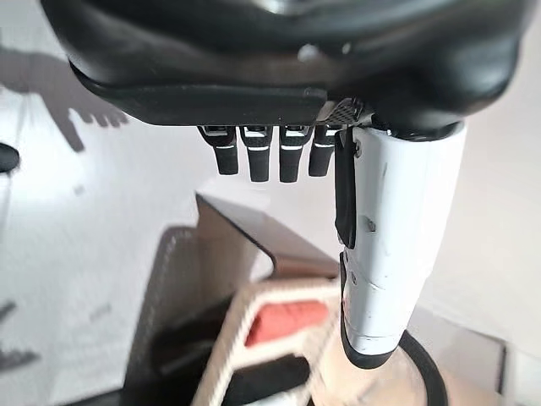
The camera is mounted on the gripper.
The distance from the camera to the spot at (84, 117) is 56.6 centimetres.
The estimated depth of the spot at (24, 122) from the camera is 51.2 centimetres.
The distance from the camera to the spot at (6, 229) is 53.3 centimetres.
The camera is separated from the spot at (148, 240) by 70.6 centimetres.
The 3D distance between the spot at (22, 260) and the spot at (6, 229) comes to 7.2 centimetres.
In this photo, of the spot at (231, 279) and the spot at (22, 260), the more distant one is the spot at (231, 279).
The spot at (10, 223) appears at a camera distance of 53.4 centimetres.
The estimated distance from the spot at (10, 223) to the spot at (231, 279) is 56.3 centimetres.
